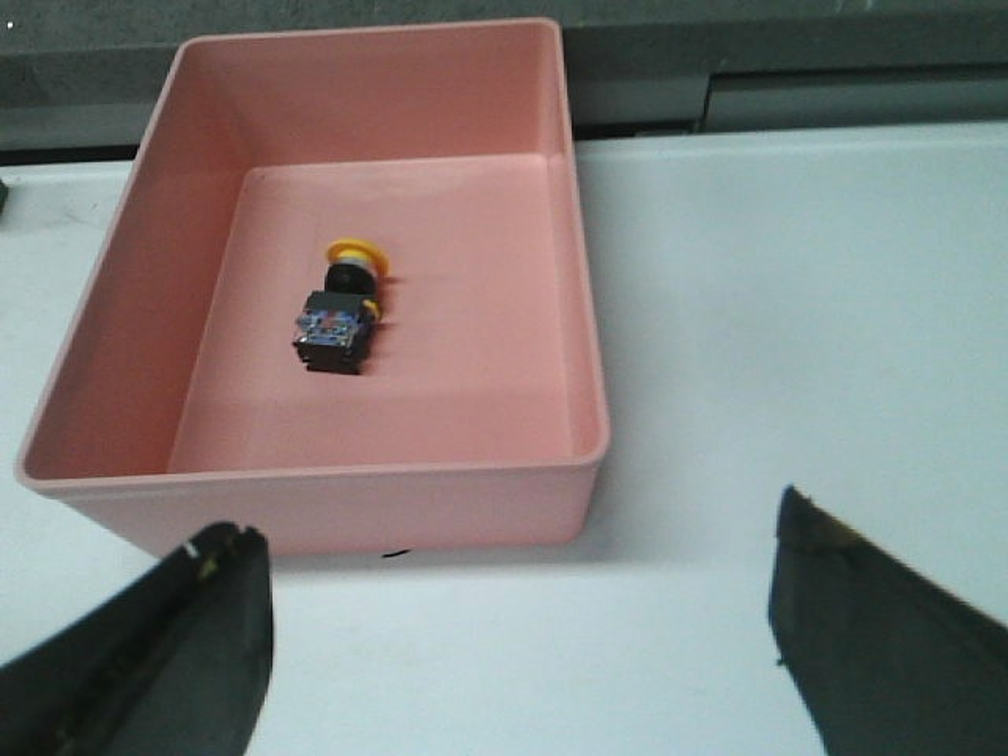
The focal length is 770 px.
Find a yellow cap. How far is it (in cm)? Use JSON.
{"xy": [344, 248], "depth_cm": 46.5}
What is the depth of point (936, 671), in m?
0.074
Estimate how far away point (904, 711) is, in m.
0.080
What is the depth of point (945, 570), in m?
0.367
